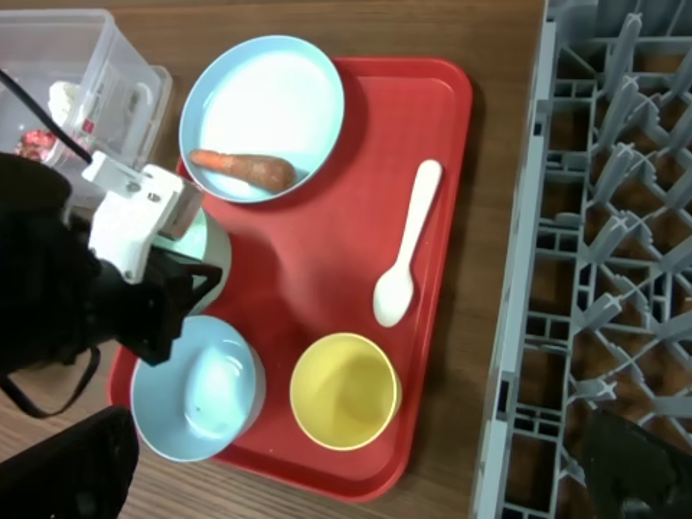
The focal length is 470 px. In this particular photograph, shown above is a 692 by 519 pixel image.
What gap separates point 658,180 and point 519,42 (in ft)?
0.622

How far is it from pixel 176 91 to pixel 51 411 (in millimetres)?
380

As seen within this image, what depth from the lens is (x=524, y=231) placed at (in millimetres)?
298

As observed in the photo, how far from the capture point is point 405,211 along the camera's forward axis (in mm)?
433

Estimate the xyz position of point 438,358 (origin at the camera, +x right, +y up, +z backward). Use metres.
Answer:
(0.078, -0.083, -0.389)

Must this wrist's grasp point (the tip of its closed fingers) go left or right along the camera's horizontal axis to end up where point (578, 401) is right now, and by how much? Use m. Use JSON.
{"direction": "right", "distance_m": 0.169}

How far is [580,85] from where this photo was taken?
1.321 feet

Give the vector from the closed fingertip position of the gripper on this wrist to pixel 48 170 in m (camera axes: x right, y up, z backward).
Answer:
(-0.167, 0.084, -0.167)

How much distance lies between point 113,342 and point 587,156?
0.484 meters

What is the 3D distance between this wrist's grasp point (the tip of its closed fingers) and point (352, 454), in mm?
316

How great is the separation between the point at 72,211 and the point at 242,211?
0.219 meters

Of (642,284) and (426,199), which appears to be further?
(426,199)

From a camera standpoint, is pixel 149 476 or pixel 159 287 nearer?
pixel 159 287

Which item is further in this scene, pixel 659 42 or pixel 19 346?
pixel 659 42

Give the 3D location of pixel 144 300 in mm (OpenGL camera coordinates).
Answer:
(-141, -29, -333)

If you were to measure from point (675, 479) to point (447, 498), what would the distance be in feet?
1.080

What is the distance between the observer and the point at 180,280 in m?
0.330

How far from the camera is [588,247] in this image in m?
0.354

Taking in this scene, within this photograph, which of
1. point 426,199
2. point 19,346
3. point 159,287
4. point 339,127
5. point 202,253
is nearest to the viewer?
point 19,346

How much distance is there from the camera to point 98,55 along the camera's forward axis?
468 millimetres

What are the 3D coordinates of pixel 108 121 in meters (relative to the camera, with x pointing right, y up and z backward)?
(-0.249, 0.145, -0.496)

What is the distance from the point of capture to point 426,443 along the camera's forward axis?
373 millimetres

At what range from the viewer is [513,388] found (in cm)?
27.7

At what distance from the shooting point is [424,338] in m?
0.382

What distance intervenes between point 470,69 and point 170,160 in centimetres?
34.1

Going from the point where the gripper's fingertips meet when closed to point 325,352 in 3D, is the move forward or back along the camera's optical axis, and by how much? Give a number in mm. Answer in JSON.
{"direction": "forward", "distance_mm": 262}

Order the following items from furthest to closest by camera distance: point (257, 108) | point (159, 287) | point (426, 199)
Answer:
point (257, 108) → point (426, 199) → point (159, 287)
